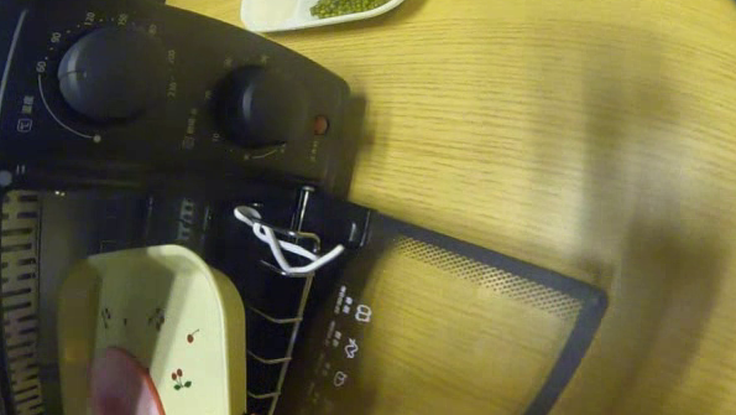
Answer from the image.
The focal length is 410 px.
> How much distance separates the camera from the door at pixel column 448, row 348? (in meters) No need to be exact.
0.18 metres
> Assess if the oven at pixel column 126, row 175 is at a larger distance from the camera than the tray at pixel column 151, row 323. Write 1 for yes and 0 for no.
0
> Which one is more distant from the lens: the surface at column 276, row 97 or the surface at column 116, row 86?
the surface at column 276, row 97
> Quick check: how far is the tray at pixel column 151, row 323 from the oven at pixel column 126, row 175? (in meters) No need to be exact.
0.08 metres
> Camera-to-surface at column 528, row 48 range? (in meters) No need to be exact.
0.17 metres
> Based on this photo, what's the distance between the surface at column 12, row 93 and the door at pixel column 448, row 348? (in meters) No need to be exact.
0.21 metres
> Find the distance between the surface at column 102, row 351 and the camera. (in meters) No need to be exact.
0.16 metres
